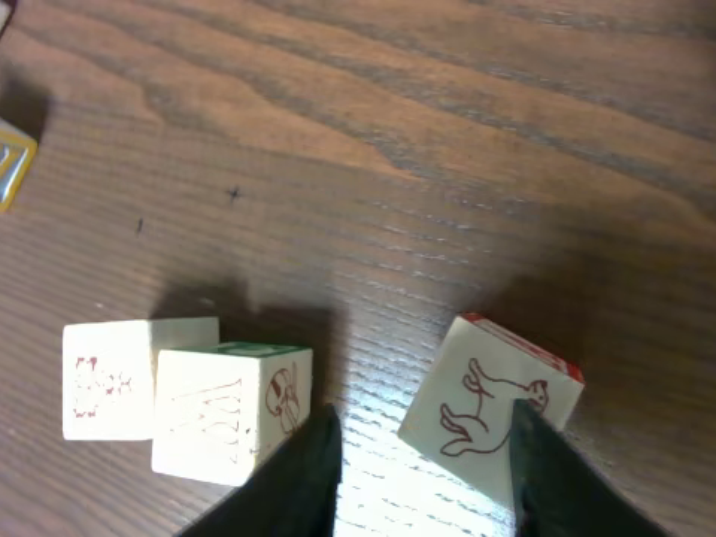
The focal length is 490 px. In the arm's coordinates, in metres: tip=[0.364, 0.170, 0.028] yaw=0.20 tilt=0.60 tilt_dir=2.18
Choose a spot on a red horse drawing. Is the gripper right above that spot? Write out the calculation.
Red horse drawing: at (484, 403)
Going straight down, the gripper lands at: (431, 429)
Offset right in the picture ≈ 0.011 m
Offset up in the picture ≈ 0.006 m
Picture right, in the arm's axes = (cos(yaw), sin(yaw)) = (cos(0.20), sin(0.20)) = (0.980, 0.199)
Picture up, in the arm's axes = (-sin(yaw), cos(yaw)) = (-0.199, 0.980)
Move = offset right × picture right + offset up × picture up = 0.011 × (0.980, 0.199) + 0.006 × (-0.199, 0.980) = (0.010, 0.008) m
New position = tip + move = (0.364, 0.170) + (0.010, 0.008) = (0.374, 0.178) m
Distance to move = √(0.010² + 0.008²) = 0.013 m
Lined up (within 0.02 m)? 0.013 < 0.02, so yes
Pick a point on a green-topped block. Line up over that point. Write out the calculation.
Green-topped block: at (230, 410)
Going straight down, the gripper lands at: (431, 429)
Offset right in the picture ≈ -0.050 m
Offset up in the picture ≈ 0.002 m
Picture right, in the arm's axes = (cos(yaw), sin(yaw)) = (cos(0.20), sin(0.20)) = (0.980, 0.199)
Picture up, in the arm's axes = (-sin(yaw), cos(yaw)) = (-0.199, 0.980)
Move = offset right × picture right + offset up × picture up = -0.050 × (0.980, 0.199) + 0.002 × (-0.199, 0.980) = (-0.049, -0.008) m
New position = tip + move = (0.364, 0.170) + (-0.049, -0.008) = (0.315, 0.162) m
Distance to move = √((-0.049)² + (-0.008)²) = 0.050 m
Lined up to begin with (within 0.02 m)? 0.050 ≥ 0.02, so no
